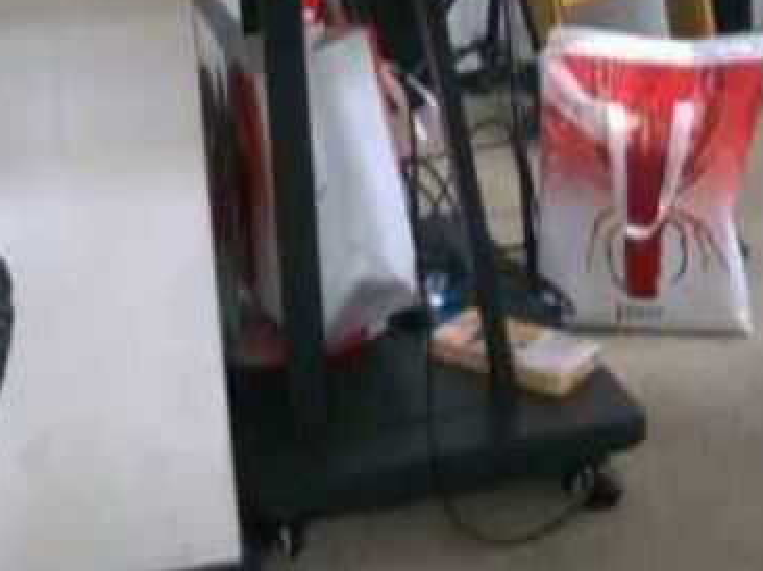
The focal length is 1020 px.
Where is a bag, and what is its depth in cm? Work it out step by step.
Pixel: (651, 121)
Endpoints: (543, 176), (741, 185)
Size in pixels = √((741 - 543)² + (185 - 176)²) = 198 px
True size ≈ 25.4 cm
Distance = focal length × true size / size in pixels = 1020 × 25.4 / 198 = 130.8 cm
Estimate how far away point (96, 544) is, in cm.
90.5
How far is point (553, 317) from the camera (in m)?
1.25
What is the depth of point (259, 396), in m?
1.13
